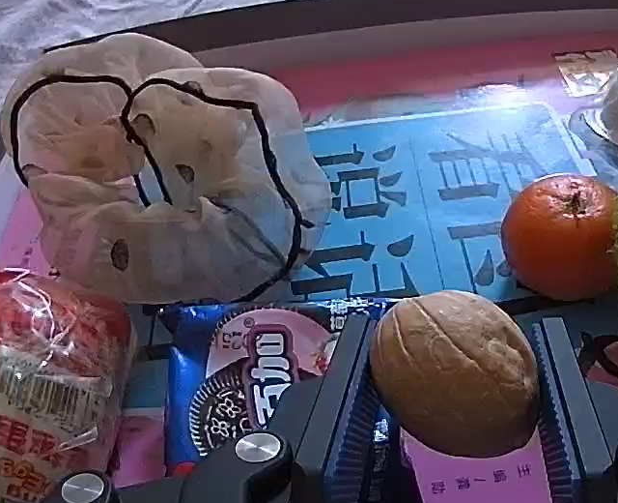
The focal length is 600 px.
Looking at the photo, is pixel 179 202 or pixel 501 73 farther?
pixel 501 73

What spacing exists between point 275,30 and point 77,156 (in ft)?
0.392

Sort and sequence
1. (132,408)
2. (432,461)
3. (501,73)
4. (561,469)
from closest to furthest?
(561,469)
(432,461)
(132,408)
(501,73)

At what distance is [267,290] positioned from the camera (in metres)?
0.176

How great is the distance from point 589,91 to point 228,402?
0.189 m

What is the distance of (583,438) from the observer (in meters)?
0.077

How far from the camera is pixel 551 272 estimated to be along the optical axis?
150 millimetres

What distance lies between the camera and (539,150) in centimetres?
20.3

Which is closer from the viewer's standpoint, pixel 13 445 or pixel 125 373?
pixel 13 445

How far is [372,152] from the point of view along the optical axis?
216mm

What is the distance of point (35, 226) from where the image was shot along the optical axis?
0.731 feet

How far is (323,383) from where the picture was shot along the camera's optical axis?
9.9cm

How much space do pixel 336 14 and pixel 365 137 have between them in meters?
0.071

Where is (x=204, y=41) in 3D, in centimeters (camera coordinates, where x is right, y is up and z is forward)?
(-5.2, 9.4, 26.1)

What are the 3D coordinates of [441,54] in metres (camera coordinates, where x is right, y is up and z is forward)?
(0.057, 0.088, 0.251)

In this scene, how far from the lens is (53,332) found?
131 mm

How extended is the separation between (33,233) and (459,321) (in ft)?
0.601

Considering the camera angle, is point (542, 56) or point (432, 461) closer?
point (432, 461)

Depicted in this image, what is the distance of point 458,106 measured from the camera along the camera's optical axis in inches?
8.90

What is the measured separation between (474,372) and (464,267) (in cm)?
8.6

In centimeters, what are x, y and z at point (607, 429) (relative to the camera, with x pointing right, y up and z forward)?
(4.3, -2.8, 7.8)

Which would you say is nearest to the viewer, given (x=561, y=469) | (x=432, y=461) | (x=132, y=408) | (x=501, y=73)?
(x=561, y=469)

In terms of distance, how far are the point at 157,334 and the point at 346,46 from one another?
0.155 m
